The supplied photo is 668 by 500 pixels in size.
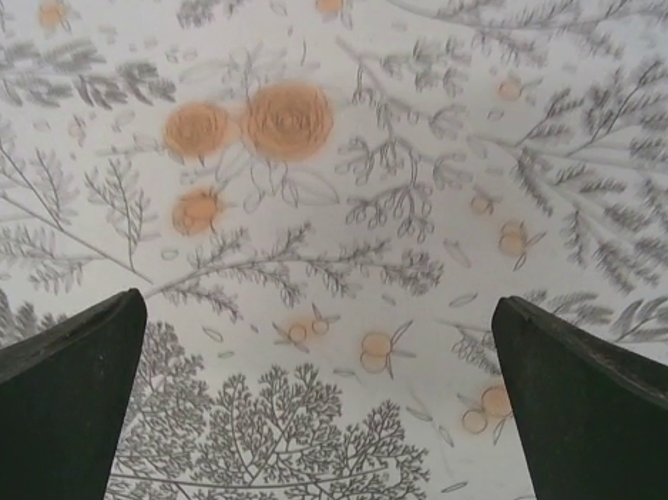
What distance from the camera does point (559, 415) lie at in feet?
0.361

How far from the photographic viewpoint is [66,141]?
0.817ft

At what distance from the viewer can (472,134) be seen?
0.236m

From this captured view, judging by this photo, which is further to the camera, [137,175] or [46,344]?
[137,175]

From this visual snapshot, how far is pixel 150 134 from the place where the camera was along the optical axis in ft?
0.810

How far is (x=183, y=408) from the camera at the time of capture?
0.211 meters

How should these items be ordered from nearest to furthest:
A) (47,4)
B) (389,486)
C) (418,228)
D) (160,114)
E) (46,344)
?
(46,344) < (389,486) < (418,228) < (160,114) < (47,4)

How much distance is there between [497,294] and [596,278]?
0.124 feet

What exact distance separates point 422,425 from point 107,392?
0.118 meters

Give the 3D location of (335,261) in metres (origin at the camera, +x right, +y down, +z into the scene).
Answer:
(0.001, 0.004, 0.224)

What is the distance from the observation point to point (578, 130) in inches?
9.17

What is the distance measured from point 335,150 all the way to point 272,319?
76mm

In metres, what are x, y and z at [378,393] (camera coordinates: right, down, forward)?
(0.016, 0.053, 0.207)

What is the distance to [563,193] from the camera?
225mm

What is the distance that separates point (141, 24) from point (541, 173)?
19.7 centimetres

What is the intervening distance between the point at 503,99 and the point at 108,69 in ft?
0.594

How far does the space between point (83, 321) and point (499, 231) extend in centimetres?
15.9

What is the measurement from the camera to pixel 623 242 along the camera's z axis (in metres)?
0.217

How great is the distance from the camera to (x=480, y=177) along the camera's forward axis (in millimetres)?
230

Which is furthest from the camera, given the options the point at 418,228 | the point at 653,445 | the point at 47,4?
the point at 47,4

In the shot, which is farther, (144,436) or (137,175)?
(137,175)

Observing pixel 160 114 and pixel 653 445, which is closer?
pixel 653 445

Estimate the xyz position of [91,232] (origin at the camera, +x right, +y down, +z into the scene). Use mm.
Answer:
(-103, -7, 235)
